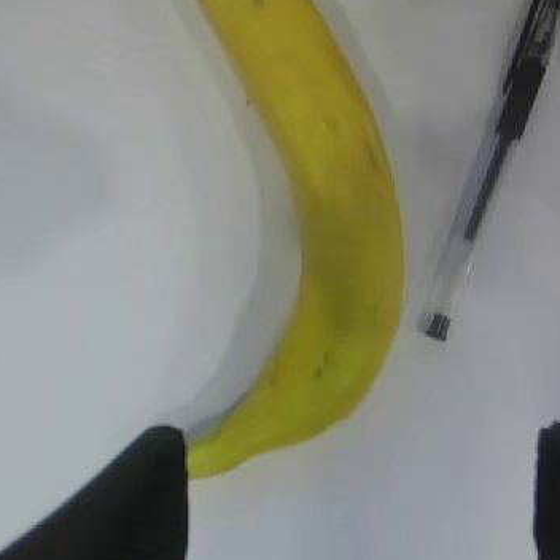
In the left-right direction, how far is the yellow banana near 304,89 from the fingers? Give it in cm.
Left: 1.8 centimetres.
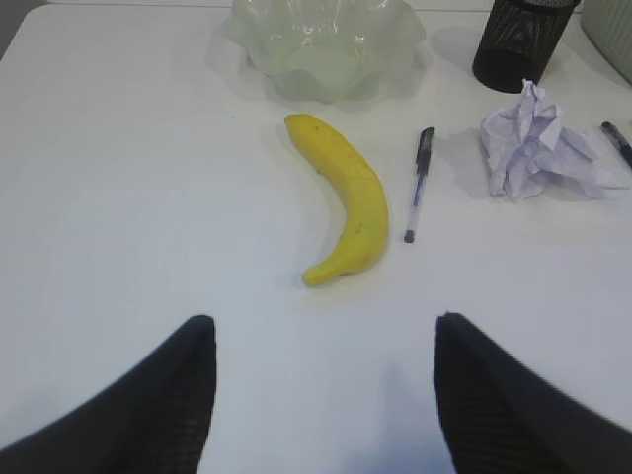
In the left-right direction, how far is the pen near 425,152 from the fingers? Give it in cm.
Right: 10.4 centimetres.
